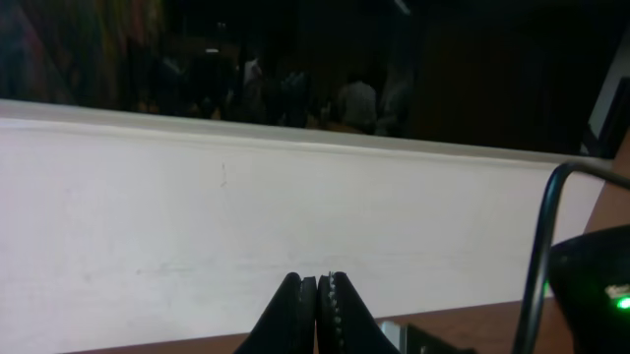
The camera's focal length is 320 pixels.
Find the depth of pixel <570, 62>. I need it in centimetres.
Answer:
76.4
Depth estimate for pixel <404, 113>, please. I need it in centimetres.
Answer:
68.0
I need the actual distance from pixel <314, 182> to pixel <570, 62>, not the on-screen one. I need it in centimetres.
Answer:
71.8
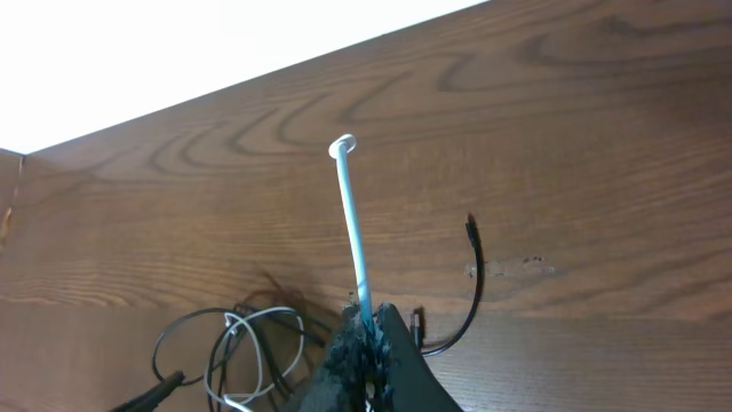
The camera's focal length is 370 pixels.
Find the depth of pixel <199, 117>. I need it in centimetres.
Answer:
62.7
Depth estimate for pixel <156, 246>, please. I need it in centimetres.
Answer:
60.7
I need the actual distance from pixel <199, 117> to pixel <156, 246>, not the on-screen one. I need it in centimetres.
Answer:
22.7
